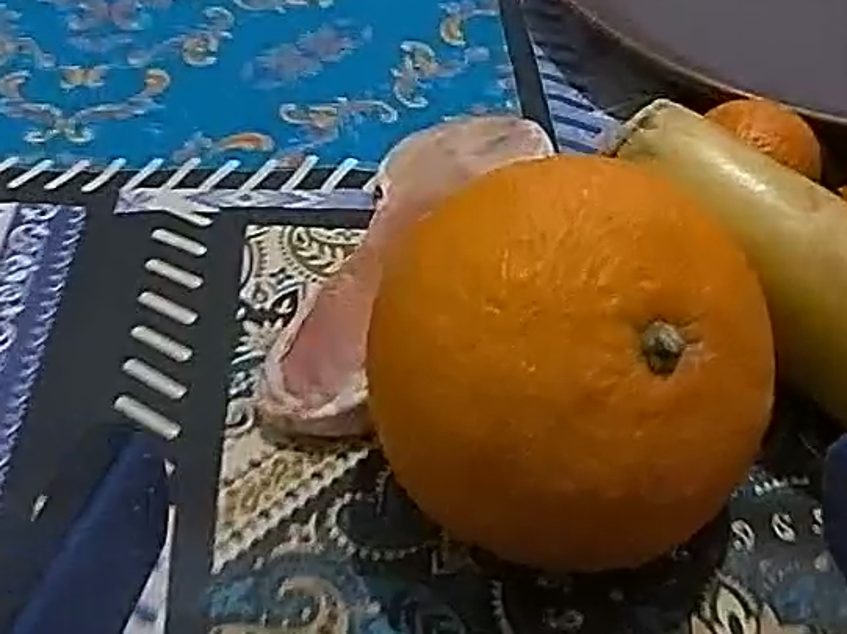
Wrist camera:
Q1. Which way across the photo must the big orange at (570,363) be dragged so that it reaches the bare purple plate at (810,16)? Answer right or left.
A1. right

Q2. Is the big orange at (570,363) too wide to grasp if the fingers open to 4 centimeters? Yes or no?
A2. yes

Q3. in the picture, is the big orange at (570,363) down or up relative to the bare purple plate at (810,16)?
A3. down

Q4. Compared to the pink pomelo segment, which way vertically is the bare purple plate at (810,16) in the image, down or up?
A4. up

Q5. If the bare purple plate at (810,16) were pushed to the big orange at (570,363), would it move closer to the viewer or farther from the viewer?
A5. closer

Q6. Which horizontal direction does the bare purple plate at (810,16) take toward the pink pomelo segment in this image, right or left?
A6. left

